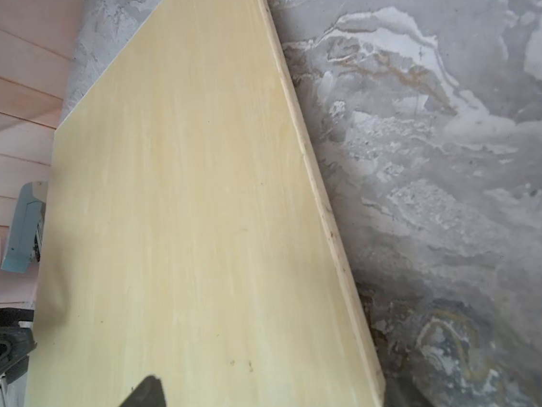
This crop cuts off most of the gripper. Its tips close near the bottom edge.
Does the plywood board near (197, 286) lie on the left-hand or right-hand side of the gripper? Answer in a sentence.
To bring the tool in line with the plywood board near (197, 286), nudge it left.
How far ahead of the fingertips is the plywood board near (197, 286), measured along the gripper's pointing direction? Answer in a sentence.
The fingertips would draw level with the plywood board near (197, 286) after a forward move of 0.08 m.
